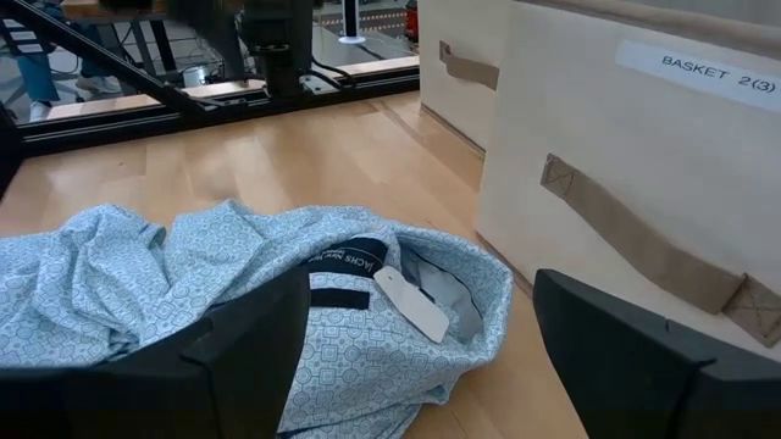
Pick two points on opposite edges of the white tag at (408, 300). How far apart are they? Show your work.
Physical size: about 4.8 cm
Endpoints: (377, 272), (444, 333)
Apparent size = sqrt((444 - 377)^2 + (333 - 272)^2) = 91 px
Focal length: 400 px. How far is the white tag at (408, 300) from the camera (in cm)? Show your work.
Depth = focal length * physical size / apparent size = 400 * 4.8 / 91 = 21.1 cm
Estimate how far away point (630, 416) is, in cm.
7.2
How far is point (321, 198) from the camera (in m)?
0.432
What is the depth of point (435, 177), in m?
0.468
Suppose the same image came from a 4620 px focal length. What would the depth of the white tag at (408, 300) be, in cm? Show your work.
Depth = focal length * physical size / apparent size = 4620 * 4.8 / 91 = 243.7 cm
